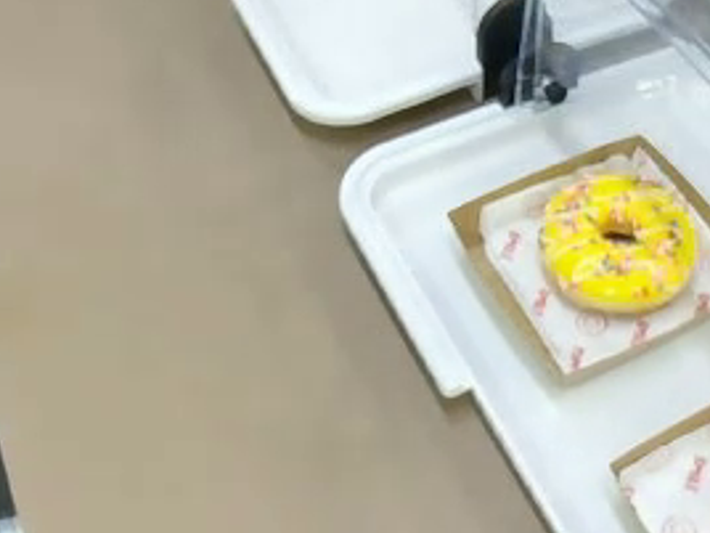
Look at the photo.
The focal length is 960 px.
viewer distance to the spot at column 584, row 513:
467 millimeters
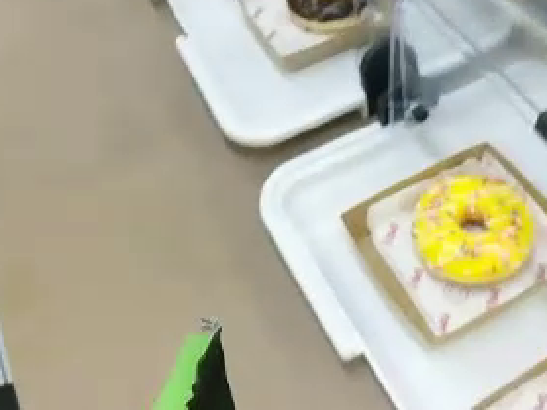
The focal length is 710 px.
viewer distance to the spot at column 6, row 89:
754 millimeters
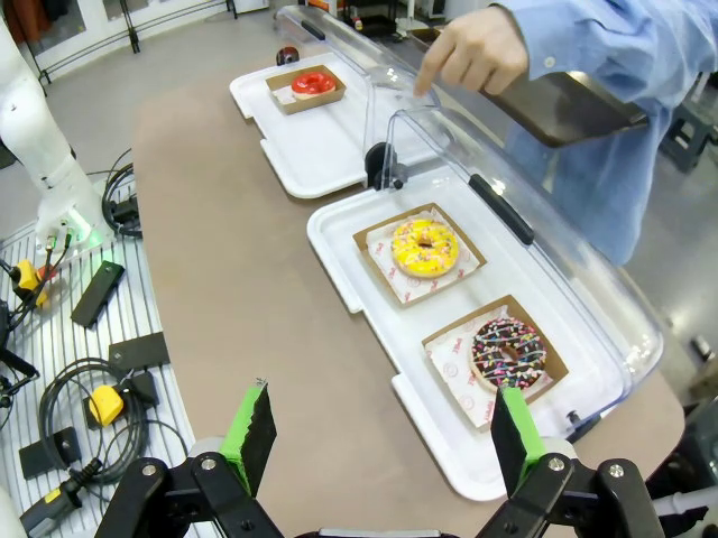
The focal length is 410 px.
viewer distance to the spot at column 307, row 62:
862 millimeters
